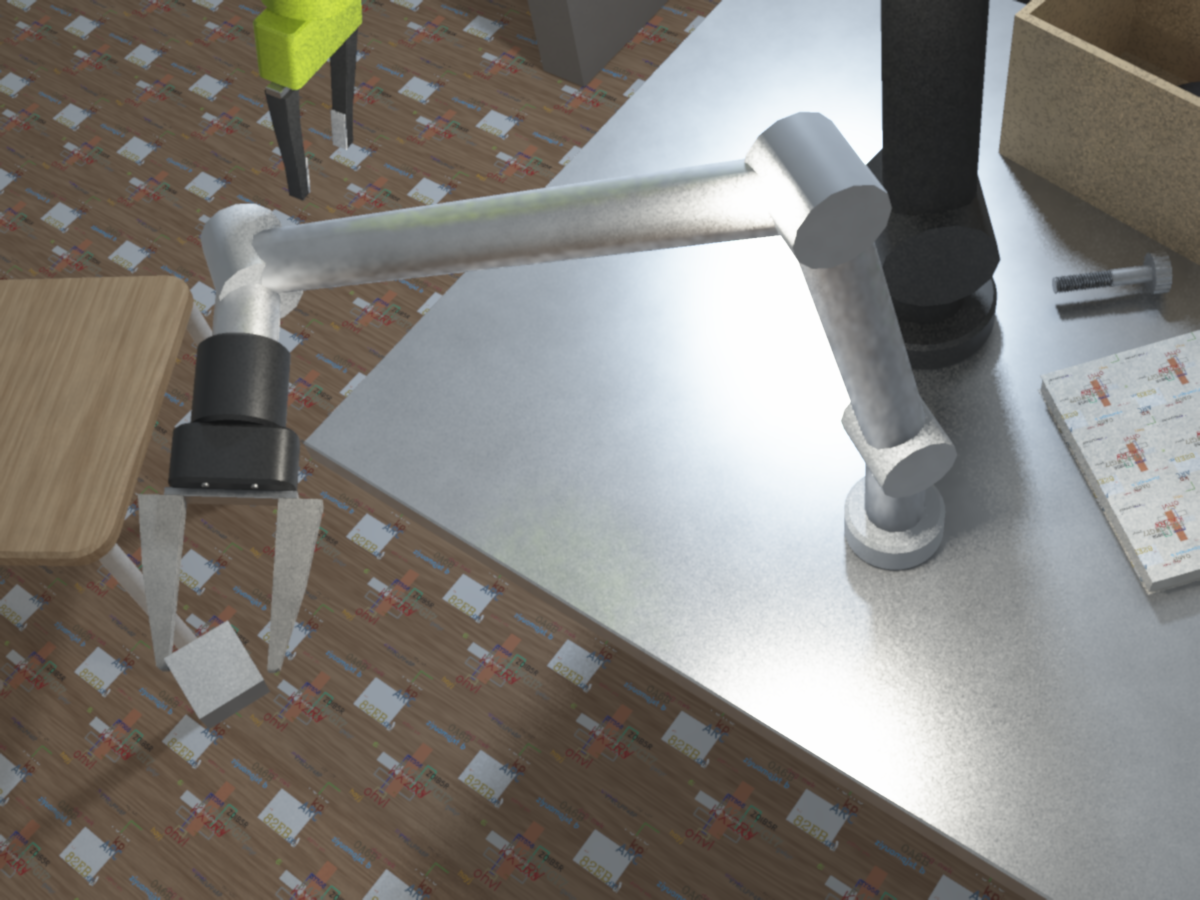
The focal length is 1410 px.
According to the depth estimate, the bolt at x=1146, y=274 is 1.3 meters from the camera.
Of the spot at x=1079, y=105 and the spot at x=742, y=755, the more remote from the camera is the spot at x=742, y=755.
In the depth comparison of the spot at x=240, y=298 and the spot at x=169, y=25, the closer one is the spot at x=240, y=298.
